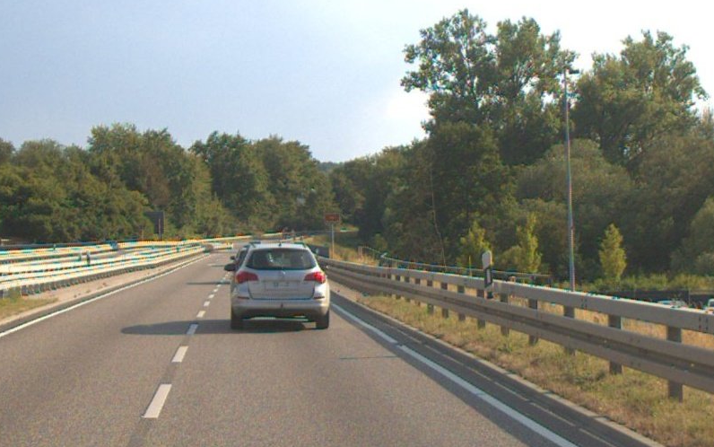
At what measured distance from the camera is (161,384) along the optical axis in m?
17.1

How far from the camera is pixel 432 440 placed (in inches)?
474

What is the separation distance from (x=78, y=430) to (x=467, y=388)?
18.7 feet

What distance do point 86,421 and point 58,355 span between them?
948 cm

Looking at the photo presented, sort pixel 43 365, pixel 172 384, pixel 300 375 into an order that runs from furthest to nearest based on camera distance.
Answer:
pixel 43 365
pixel 300 375
pixel 172 384

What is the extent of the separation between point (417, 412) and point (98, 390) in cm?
398

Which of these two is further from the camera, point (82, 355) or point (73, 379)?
point (82, 355)

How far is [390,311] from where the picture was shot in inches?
1372

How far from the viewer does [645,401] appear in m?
13.5

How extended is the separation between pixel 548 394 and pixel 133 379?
18.0 ft

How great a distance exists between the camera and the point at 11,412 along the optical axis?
13.8 m

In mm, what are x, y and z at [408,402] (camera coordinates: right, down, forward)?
(537, 1799, 15327)

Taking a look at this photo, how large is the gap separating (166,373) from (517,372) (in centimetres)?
465

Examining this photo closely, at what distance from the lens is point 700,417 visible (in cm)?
1230

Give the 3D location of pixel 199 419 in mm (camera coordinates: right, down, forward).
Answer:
(-1464, 1740, 13433)

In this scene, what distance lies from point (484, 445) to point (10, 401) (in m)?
5.57

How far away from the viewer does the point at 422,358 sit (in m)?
21.6

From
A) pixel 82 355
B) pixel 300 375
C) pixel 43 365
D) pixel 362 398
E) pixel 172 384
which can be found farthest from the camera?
pixel 82 355

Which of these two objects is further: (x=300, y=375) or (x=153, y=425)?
(x=300, y=375)

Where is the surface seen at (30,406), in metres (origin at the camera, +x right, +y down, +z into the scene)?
(-3.26, 1.74, 14.35)

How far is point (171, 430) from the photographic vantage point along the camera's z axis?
41.3ft

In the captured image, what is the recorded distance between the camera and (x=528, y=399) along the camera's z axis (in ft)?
49.0

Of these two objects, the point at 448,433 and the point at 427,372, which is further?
the point at 427,372
